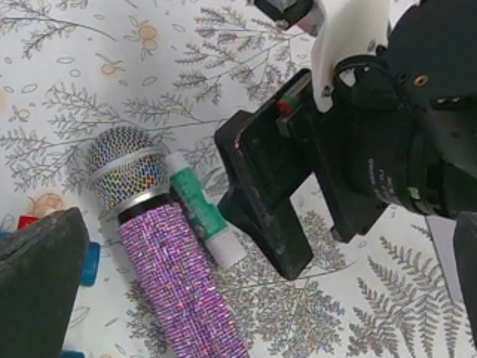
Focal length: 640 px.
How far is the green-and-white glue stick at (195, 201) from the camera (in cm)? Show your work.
True size ≈ 8.1 cm
Opposite edges: (166, 157), (235, 263)
Size in pixels = √((235 - 166)² + (263 - 157)²) = 126 px
Depth = focal length · true size / size in pixels = 640 · 8.1 / 126 = 41.1 cm
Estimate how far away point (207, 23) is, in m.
0.485
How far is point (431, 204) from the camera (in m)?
0.292
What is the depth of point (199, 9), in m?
0.487
